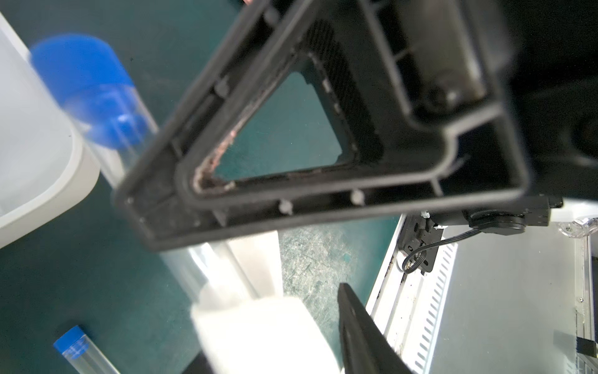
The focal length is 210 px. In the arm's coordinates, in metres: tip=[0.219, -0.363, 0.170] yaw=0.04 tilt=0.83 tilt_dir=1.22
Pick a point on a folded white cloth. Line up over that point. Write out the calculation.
Folded white cloth: at (259, 330)
Going straight down, the gripper lands at: (243, 267)
Offset right in the image ≈ -0.025 m (as if seen from straight overhead; perspective puts the point's pixel right of the landing spot)
Offset up in the image ≈ 0.002 m
Image right, in the arm's axes = (cos(yaw), sin(yaw)) = (cos(0.04), sin(0.04)) = (0.999, 0.040)
Image up, in the arm's axes = (-sin(yaw), cos(yaw)) = (-0.040, 0.999)
Move = offset right · image right + offset up · image up = -0.025 · (0.999, 0.040) + 0.002 · (-0.040, 0.999) = (-0.025, 0.001) m
New position = tip + move = (0.219, -0.363) + (-0.025, 0.001) = (0.194, -0.362) m
Length of the move = √((-0.025)² + 0.001²) = 0.025 m
Lined up before the move (within 0.02 m)? 0.025 ≥ 0.02, so no
